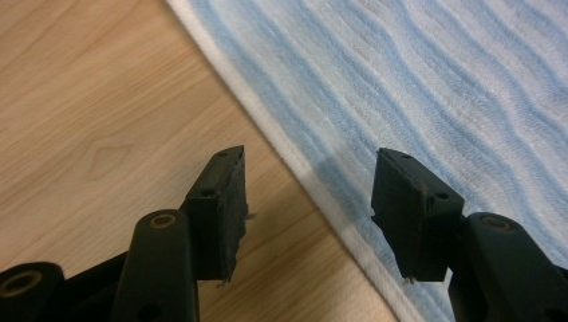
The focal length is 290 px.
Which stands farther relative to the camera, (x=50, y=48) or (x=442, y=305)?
(x=50, y=48)

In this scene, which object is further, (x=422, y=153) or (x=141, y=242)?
(x=422, y=153)

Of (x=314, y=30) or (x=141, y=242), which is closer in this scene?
(x=141, y=242)

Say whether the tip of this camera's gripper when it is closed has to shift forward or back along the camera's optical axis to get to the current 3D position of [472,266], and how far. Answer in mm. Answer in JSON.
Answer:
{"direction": "back", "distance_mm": 52}

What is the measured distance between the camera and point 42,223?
11.3cm

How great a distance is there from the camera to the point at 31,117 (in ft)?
0.400

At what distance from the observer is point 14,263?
11.0 centimetres

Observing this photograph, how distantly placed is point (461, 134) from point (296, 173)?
0.251 ft

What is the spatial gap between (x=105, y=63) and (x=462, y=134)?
16.3 centimetres

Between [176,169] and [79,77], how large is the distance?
61mm

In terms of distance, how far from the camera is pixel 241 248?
0.115 m

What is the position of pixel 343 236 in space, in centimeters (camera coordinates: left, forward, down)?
(-2.4, 11.8, 3.1)

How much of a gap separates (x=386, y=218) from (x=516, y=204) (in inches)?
2.99

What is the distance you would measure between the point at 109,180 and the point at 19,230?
37 mm

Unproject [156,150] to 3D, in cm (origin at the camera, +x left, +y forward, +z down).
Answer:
(5.4, 12.2, -0.4)

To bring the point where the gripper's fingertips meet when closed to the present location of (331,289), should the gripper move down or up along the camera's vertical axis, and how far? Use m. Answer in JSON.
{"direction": "down", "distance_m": 0.043}

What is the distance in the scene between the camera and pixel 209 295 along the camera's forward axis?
0.364 feet

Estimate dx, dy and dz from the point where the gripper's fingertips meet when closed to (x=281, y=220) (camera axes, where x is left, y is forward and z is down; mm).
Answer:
(10, 5, 17)

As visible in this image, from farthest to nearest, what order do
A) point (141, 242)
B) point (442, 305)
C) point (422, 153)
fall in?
1. point (422, 153)
2. point (442, 305)
3. point (141, 242)

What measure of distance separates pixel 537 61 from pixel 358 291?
0.139 m

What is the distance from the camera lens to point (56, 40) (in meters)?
0.130

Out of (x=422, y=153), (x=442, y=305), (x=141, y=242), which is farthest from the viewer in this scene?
(x=422, y=153)

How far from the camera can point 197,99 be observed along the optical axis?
0.127 meters

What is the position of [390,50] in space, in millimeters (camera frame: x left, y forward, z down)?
(-50, 137, -52)

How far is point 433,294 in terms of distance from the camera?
110mm

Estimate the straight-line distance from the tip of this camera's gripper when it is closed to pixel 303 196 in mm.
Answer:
10

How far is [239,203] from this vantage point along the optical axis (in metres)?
0.088
